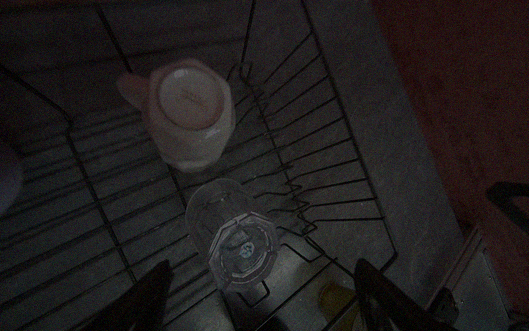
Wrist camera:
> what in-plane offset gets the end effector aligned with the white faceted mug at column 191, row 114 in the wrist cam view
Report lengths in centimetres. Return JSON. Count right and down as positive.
{"right_cm": -5.0, "down_cm": -5.7}
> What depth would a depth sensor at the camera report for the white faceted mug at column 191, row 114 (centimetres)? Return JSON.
{"result_cm": 13.5}
